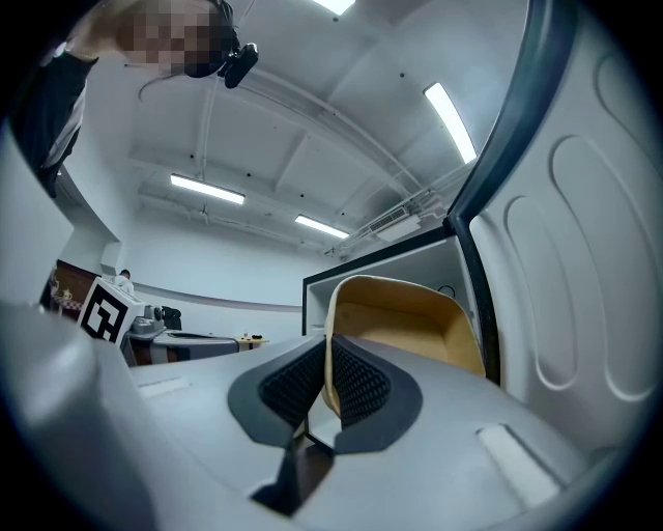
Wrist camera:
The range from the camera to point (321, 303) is 0.45 metres.
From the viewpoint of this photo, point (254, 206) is 2.97 metres away.
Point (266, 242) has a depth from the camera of 3.65 metres.
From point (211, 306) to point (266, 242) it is 1.89 metres.
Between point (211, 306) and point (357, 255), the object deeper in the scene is point (357, 255).
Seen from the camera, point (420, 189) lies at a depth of 2.84 metres.
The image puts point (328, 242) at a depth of 4.29 metres.
